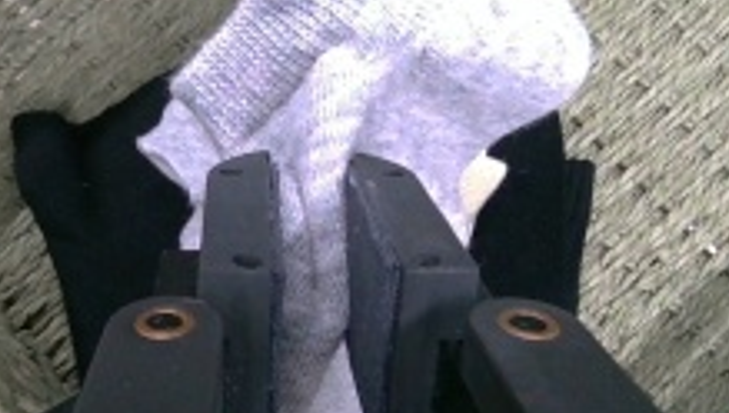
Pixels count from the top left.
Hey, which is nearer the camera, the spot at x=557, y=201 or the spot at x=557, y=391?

the spot at x=557, y=391

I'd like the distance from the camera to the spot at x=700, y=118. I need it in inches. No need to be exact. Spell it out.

ten inches

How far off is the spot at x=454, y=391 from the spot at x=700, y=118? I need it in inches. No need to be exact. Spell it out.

eight inches

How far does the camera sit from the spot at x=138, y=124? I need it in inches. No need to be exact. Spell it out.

nine inches

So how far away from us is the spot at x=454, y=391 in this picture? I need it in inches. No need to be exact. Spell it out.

three inches

